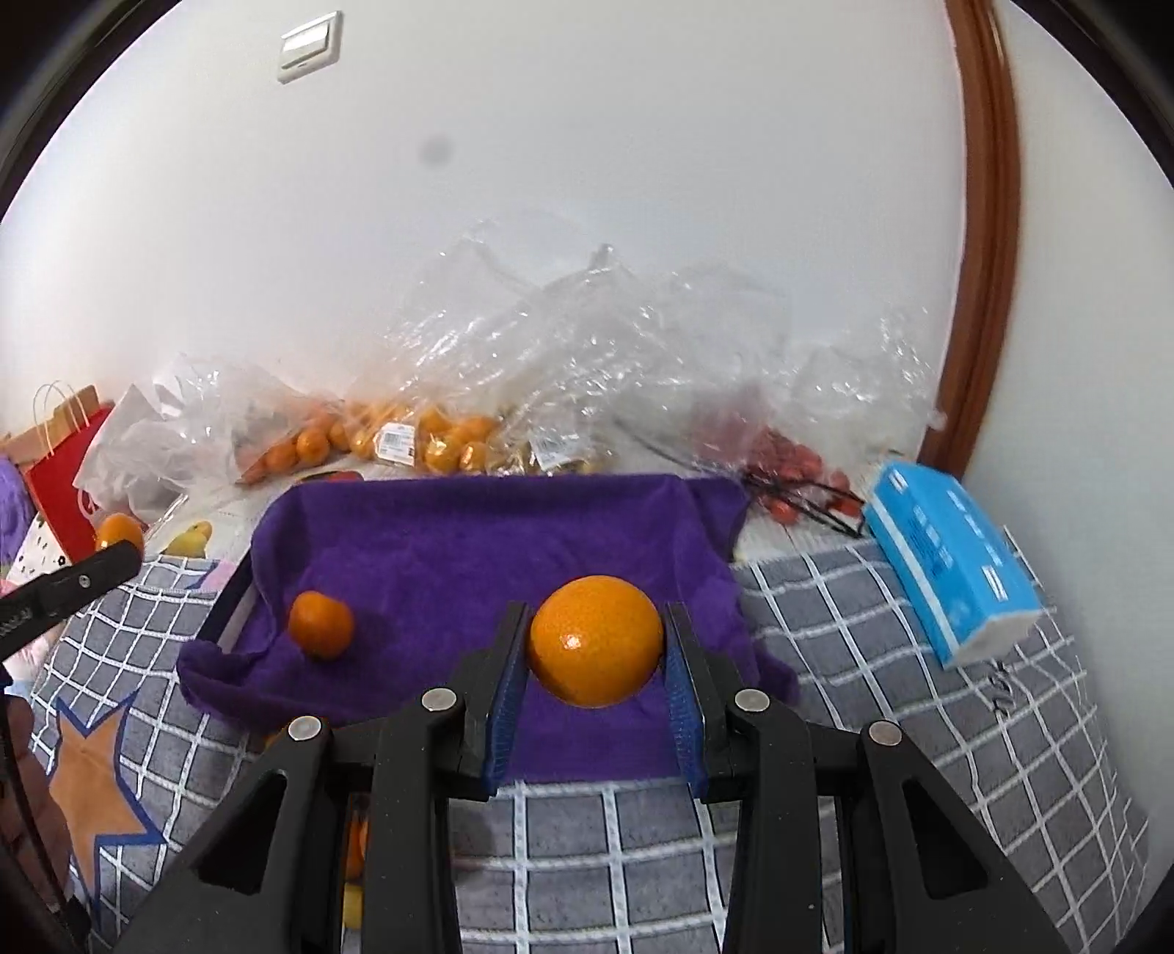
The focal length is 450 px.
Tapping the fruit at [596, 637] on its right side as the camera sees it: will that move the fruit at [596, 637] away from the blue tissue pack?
yes
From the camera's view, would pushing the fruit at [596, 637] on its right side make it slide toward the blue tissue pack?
no
